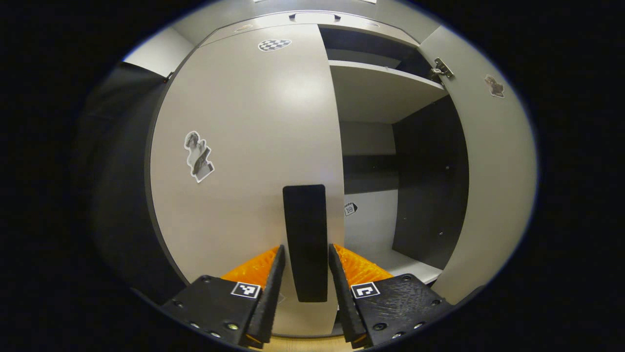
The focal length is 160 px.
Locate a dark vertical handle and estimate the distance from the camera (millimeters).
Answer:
(305,241), 132 millimeters

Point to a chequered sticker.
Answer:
[274, 44]

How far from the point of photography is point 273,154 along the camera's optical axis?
147 millimetres

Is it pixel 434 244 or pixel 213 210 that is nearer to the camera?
pixel 213 210

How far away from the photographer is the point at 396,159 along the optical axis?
0.43 meters

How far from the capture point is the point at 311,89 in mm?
148

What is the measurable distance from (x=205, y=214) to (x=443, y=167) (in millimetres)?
401

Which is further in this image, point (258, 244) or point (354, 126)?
point (354, 126)

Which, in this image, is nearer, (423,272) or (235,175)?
(235,175)

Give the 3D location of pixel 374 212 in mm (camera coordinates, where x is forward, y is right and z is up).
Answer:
(459, 205, -123)

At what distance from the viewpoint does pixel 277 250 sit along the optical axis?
0.14 meters

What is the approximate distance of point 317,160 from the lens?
149mm

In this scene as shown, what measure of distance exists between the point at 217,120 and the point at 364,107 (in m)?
0.32

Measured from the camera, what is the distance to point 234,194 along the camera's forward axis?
14.6 centimetres

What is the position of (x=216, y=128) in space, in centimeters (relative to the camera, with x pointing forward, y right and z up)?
(14.4, -10.5, 6.3)

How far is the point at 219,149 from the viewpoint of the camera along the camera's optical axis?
14.4 centimetres

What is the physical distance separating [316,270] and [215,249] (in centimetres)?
12.3

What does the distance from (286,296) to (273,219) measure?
0.12 metres

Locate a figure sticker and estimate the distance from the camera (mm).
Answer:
(198, 156), 143 mm

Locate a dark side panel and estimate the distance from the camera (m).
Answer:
[429, 186], 0.278 m

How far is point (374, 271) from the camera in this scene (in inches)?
3.14
